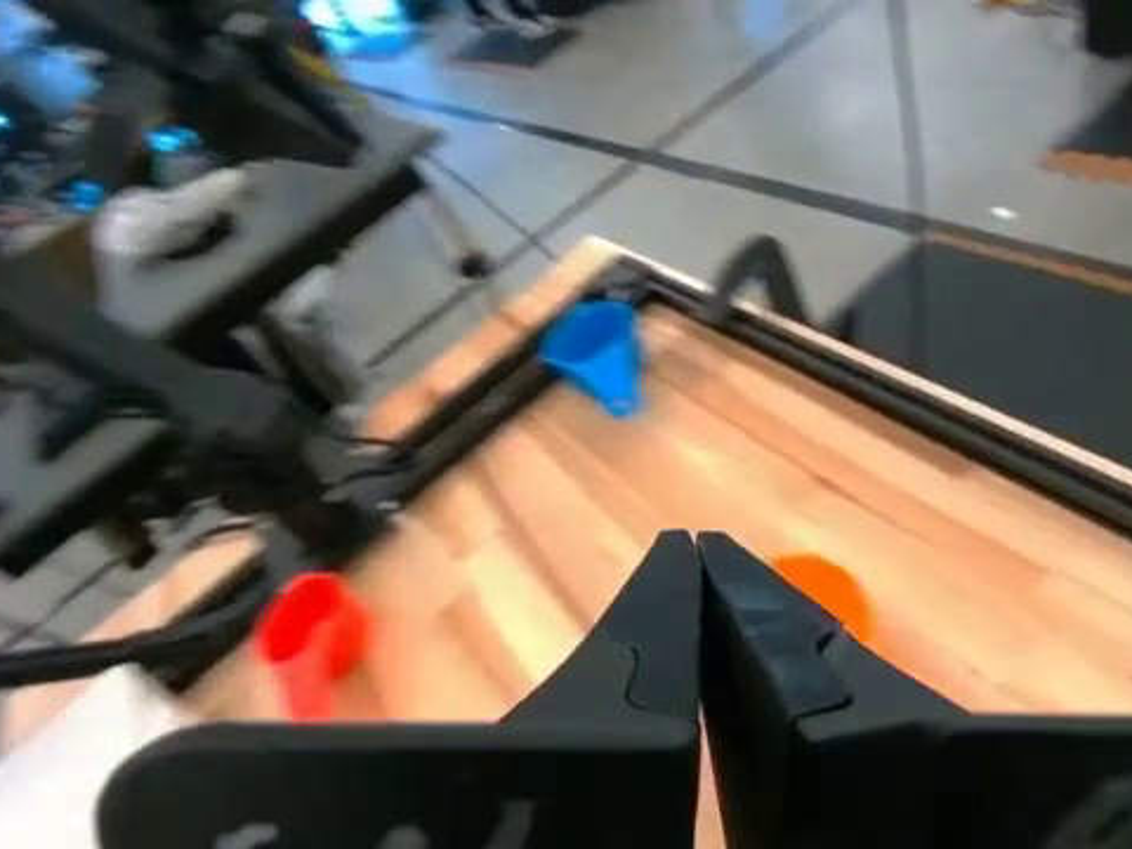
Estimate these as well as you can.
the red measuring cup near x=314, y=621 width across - 0.079 meters
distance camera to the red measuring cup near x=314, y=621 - 0.585 meters
